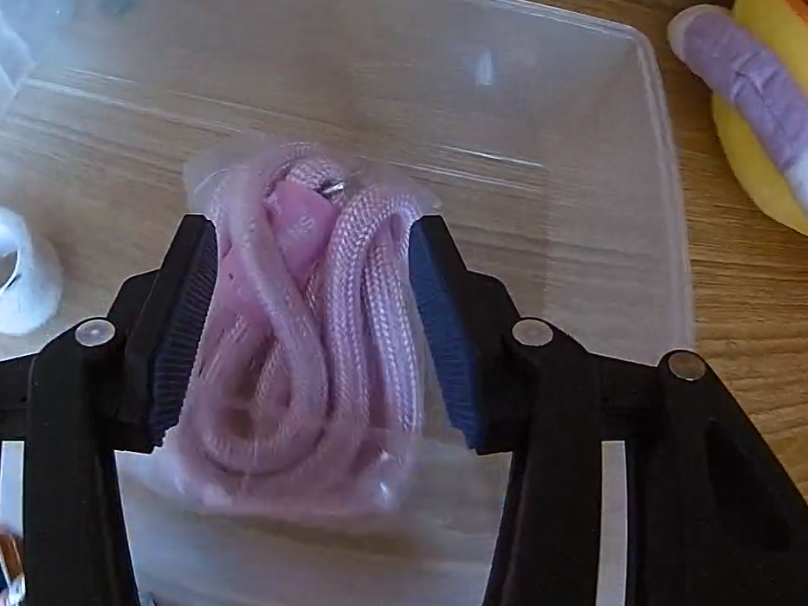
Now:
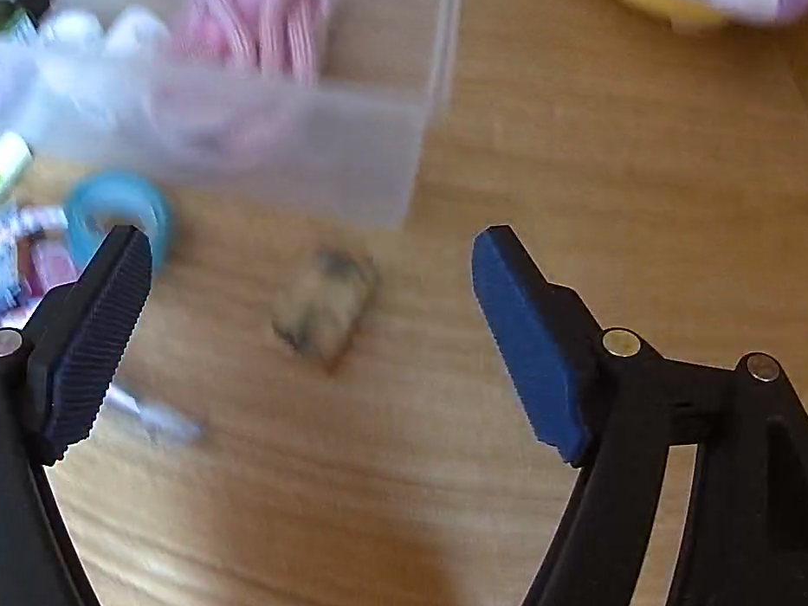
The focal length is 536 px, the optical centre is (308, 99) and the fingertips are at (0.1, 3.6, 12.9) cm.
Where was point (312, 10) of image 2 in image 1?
[395, 252]
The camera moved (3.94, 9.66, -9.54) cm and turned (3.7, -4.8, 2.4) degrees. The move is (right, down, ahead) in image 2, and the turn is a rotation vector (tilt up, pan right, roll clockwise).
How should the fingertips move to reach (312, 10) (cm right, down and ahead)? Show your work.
Match in image 1: (395, 252)
Lens distortion: small
Without the rotation = (395, 252) rotated by (-3.7, 4.8, -2.4) degrees = (452, 288)
Shift in y = 288 − 10 = 278 px
Pixels from centre = 288 − 99 = 189 px
Depth = (focal length × move down − pixels from centre × move ahead) / shift = (536 × 9.66 − 189 × (-9.54)) / 278 = (5177.76 − (-1803.06)) / 278 = 6980.82 / 278 = 25.1 cm
Right of the camera = (x − centre x) × depth / focal length = (312 − 308) × 25.1 / 536 = 0.2 cm
Down from the camera = (y − centre y) × depth / focal length = (10 − 99) × 25.1 / 536 = -4.2 cm
From the fingertips = (right, down, depth) − fingertips = (0.2, -4.2, 25.1) − (0.1, 3.6, 12.9) = (0.1, -7.8, 12.2) cm
If I closed now, would that point be between the fingertips? no
